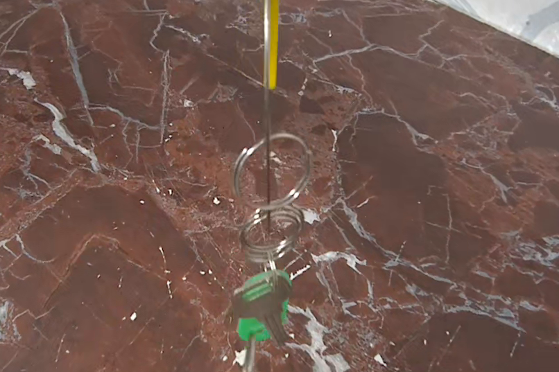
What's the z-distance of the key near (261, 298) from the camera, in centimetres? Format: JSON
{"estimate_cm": 34.8}
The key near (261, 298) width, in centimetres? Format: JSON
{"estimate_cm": 3.8}
